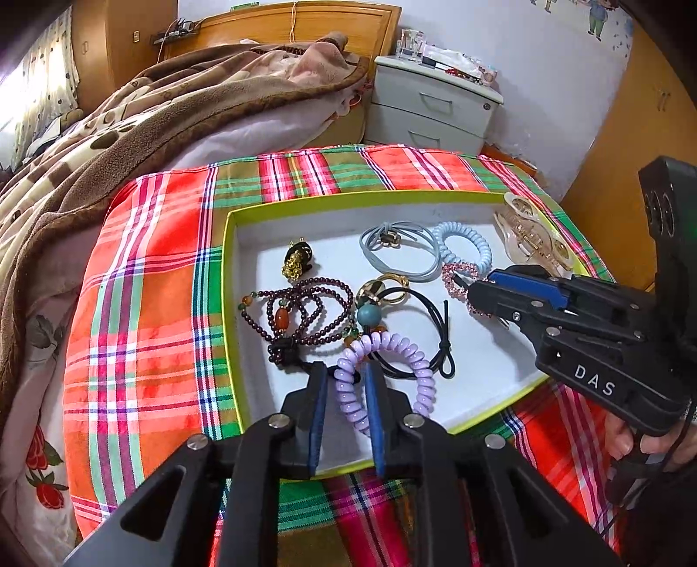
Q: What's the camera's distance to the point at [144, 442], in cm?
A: 9.7
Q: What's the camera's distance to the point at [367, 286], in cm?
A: 15.1
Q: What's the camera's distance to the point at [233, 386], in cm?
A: 9.5
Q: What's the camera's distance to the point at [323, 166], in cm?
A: 23.7
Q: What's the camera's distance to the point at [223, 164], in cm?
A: 22.7
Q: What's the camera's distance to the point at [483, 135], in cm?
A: 63.9
